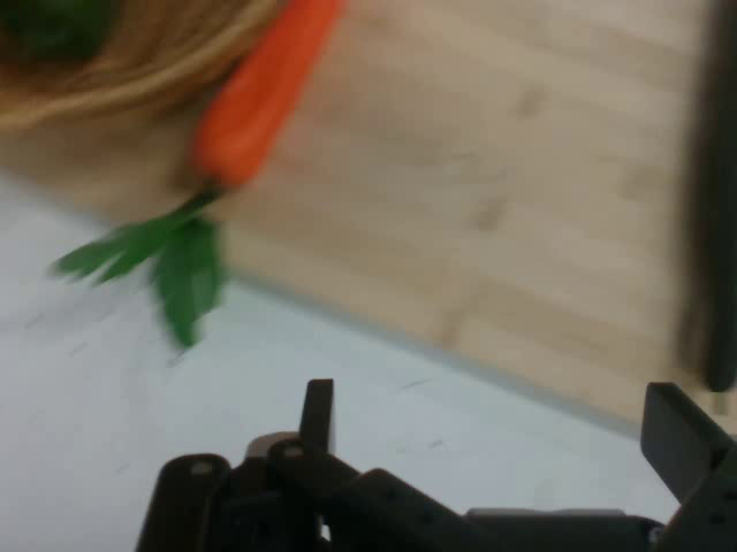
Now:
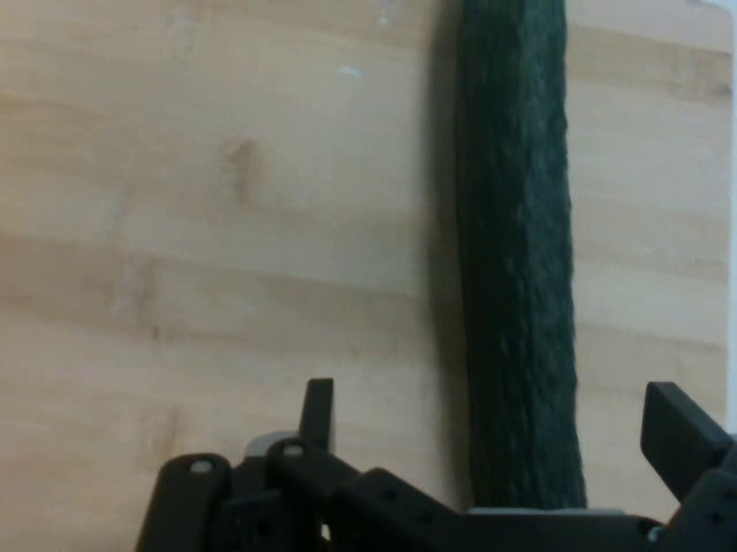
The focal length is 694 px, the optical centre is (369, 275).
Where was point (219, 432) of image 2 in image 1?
[539, 82]
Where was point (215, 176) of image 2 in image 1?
out of view
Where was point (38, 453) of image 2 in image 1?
[442, 71]
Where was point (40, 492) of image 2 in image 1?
[440, 91]
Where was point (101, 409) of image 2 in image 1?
[478, 56]
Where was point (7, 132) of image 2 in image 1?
out of view
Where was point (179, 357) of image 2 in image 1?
[523, 37]
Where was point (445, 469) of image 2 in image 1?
[666, 132]
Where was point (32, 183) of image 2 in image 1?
out of view
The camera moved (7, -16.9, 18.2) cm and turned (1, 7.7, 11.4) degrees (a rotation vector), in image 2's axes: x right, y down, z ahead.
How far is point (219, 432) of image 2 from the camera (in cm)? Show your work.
In image 1: (539, 82)
Lens distortion: small
Corrected for the turn = (539, 82) rotated by (-1, -7.7, -11.4) degrees = (404, 79)
Parallax in y = 79 - 432 = -353 px
Pixels from centre = 79 - 275 = -196 px
Depth = (focal length * move down - pixels from centre * move ahead) / parallax = (694 * (-16.9) - (-196) * 18.2) / (-353) = (-11728.6 - (-3567.2)) / (-353) = -8161.4 / (-353) = 23.1 cm
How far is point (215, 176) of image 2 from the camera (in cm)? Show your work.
In image 1: out of view, so can't triangulate
Depth by eye ≈ 24.8 cm
